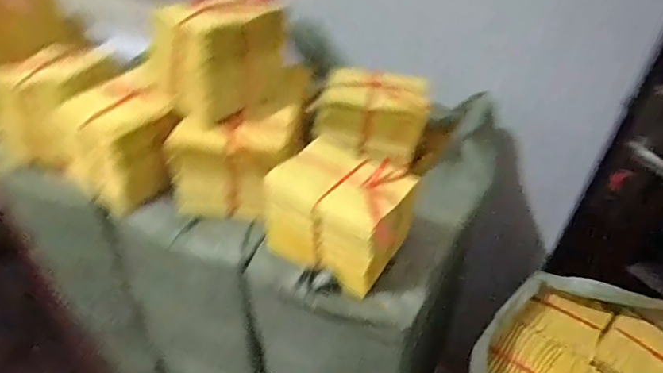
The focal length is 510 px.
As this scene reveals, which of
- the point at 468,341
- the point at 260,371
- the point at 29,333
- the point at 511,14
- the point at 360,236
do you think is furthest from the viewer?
the point at 29,333

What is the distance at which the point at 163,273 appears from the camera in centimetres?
79.2

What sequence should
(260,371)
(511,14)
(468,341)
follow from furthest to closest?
(468,341) → (260,371) → (511,14)

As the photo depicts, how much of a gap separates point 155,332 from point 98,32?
3.064 feet

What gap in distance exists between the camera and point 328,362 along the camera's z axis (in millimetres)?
760

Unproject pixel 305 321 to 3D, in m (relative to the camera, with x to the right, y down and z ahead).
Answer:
(-0.036, 0.186, 0.701)

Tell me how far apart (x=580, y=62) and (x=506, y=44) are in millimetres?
128

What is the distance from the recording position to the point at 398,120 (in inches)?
30.43

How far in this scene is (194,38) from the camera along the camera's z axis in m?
0.663

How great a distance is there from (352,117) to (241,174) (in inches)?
7.67

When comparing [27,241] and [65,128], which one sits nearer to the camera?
[65,128]

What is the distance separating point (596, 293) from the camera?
2.435 feet

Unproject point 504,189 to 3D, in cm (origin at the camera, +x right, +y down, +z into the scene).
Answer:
(34.8, 0.6, 100.5)

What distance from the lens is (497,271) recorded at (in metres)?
1.063

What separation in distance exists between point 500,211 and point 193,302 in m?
0.617

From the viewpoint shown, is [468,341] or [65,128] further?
[468,341]

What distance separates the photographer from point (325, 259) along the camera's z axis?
0.653 metres

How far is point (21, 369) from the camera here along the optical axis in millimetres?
1163

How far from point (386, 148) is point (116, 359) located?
75.2 cm

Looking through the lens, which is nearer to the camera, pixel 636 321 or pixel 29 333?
pixel 636 321

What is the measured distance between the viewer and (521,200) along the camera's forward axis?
1.042 meters

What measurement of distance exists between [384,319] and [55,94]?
1.873 ft

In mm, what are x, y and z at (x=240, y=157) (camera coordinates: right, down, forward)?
(-125, -40, 697)
